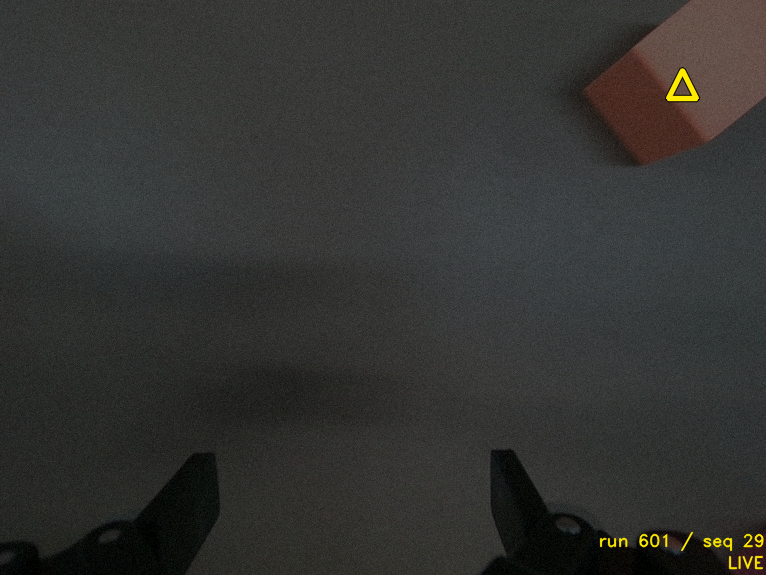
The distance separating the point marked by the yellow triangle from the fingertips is 0.230 metres.
